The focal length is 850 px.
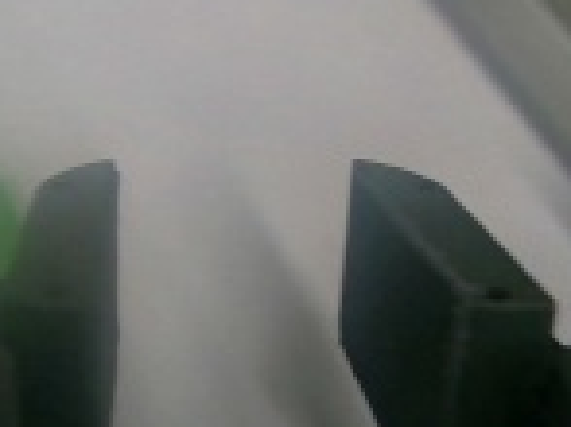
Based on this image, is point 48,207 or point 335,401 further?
point 335,401

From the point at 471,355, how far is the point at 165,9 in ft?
0.33

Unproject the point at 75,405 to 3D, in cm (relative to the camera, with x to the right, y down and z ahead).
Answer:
(-1.9, 1.7, 7.4)

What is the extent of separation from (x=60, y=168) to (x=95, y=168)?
0.04 m

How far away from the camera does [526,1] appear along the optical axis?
0.15m

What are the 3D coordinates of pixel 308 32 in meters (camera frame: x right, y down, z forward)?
(0.004, -0.032, 0.152)

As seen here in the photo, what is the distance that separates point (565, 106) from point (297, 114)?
0.04m

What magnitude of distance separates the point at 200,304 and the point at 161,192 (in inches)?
0.82

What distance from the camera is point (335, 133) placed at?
0.15 metres

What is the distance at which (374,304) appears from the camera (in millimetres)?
93

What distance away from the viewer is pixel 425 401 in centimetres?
8.0

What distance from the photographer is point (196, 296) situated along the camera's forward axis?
139mm

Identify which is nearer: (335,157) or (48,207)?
(48,207)

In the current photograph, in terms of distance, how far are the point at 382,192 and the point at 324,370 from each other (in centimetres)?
5.2

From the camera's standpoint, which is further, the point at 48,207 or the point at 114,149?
the point at 114,149

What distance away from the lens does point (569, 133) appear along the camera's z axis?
0.14 metres

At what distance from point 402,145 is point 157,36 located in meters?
0.05

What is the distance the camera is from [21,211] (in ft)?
0.47

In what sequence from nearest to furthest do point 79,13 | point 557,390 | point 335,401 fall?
point 557,390 < point 335,401 < point 79,13

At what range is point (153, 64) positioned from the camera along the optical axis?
0.15 m

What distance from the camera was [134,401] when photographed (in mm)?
134

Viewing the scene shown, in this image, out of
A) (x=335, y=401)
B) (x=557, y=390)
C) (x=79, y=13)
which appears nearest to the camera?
(x=557, y=390)

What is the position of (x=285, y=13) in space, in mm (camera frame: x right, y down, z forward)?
(0, -36, 153)
